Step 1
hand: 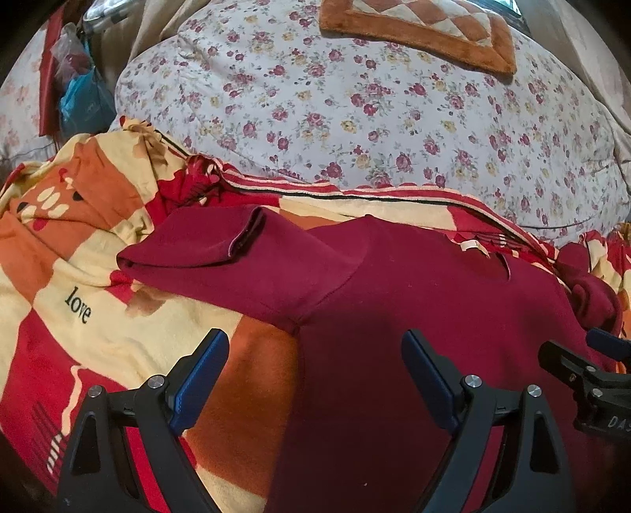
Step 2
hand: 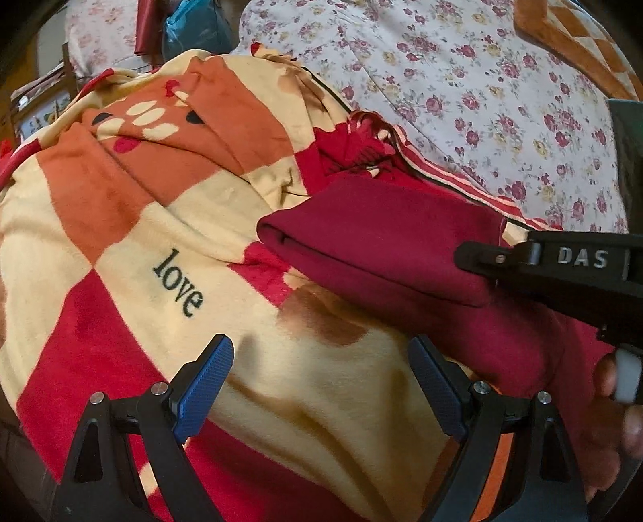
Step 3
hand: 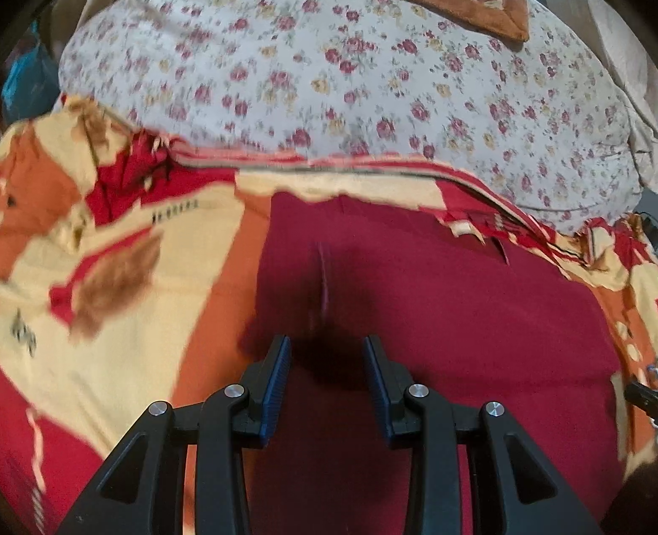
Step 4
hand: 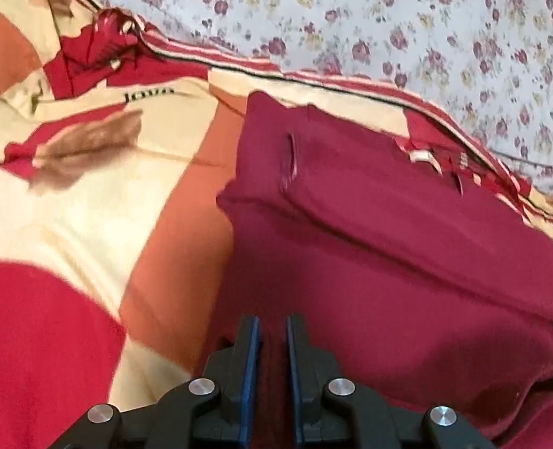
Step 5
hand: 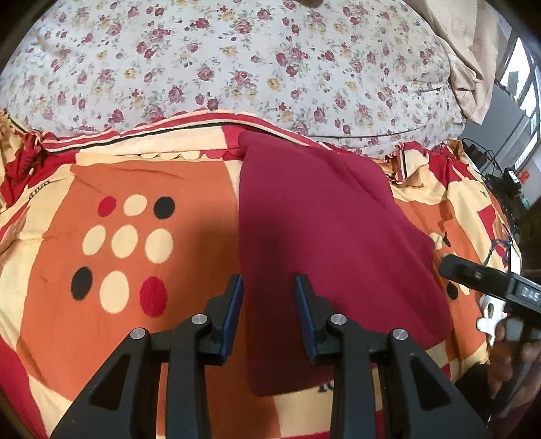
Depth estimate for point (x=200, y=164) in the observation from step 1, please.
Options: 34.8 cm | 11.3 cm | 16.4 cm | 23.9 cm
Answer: 34.8 cm
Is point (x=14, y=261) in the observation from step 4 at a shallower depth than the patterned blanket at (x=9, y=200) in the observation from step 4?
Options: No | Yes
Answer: Yes
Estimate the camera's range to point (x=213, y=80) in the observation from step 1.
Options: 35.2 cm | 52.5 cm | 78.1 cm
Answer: 35.2 cm
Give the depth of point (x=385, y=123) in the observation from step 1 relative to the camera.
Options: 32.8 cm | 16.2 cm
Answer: 32.8 cm
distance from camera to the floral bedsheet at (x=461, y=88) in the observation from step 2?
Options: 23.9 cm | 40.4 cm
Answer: 23.9 cm
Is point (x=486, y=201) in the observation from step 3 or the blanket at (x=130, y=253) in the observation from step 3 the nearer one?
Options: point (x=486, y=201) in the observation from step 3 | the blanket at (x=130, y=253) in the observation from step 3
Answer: the blanket at (x=130, y=253) in the observation from step 3
